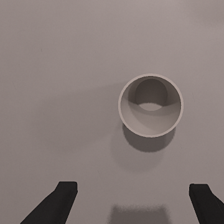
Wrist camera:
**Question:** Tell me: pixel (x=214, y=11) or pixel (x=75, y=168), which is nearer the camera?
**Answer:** Pixel (x=214, y=11), by the look of it.

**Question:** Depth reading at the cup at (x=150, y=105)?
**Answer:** 0.401 m or so.

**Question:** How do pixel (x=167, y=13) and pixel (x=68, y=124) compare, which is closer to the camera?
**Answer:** That's pixel (x=167, y=13).

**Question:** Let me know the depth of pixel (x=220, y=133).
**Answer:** It's roughly 0.397 m from the lens.

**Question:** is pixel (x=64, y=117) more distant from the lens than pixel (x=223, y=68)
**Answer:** Yes.

